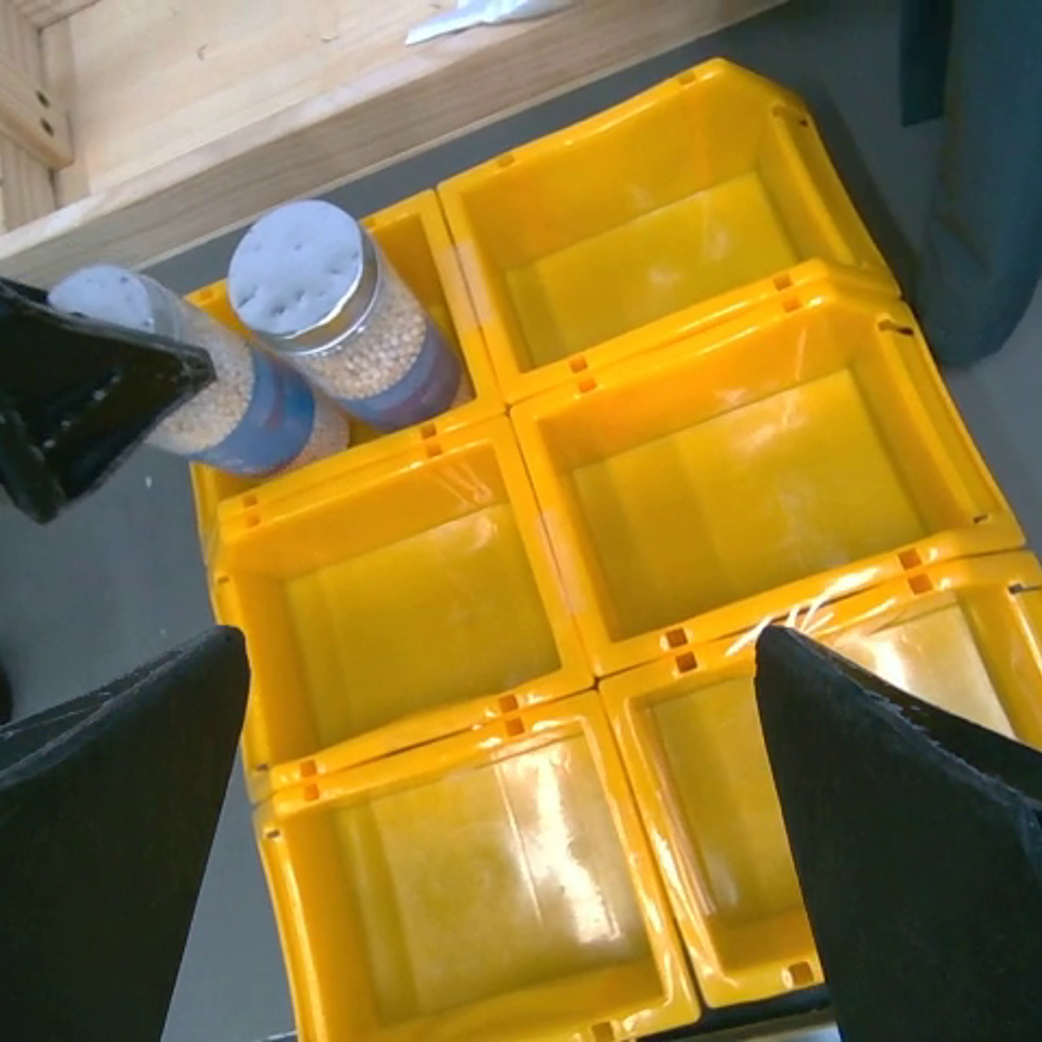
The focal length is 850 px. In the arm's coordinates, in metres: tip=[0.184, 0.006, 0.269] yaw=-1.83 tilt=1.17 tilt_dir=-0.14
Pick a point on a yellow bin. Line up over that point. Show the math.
Yellow bin: pixel (639, 226)
Spot straight below the gripper: (630, 713)
Error right in the picture ~ 0.004 m
Error up in the picture ~ 0.255 m
Picture right, in the arm's axes = (cos(yaw), sin(yaw)) = (cos(-1.83), sin(-1.83)) = (-0.256, -0.967)
Picture up, in the arm's axes = (-sin(yaw), cos(yaw)) = (0.967, -0.256)
Move = error right * picture right + error up * picture up = 0.004 * (-0.256, -0.967) + 0.255 * (0.967, -0.256) = (0.246, -0.069) m
Target = tip + move = (0.184, 0.006) + (0.246, -0.069) = (0.430, -0.063) m
Distance to move = sqrt(0.246**2 + (-0.069)**2) = 0.255 m
Lined up before the move (within 0.02 m)? 0.255 >= 0.02, so no
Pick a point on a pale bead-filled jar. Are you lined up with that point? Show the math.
Pale bead-filled jar: pixel (315, 291)
Spot straight below the gripper: (630, 713)
Error right in the picture ~ -0.099 m
Error up in the picture ~ 0.144 m
Picture right, in the arm's axes = (cos(yaw), sin(yaw)) = (cos(-1.83), sin(-1.83)) = (-0.256, -0.967)
Picture up, in the arm's axes = (-sin(yaw), cos(yaw)) = (0.967, -0.256)
Move = error right * picture right + error up * picture up = -0.099 * (-0.256, -0.967) + 0.144 * (0.967, -0.256) = (0.165, 0.059) m
Target = tip + move = (0.184, 0.006) + (0.165, 0.059) = (0.349, 0.065) m
Distance to move = sqrt(0.165**2 + 0.059**2) = 0.175 m
Lined up (within 0.02 m)? 0.175 >= 0.02, so no
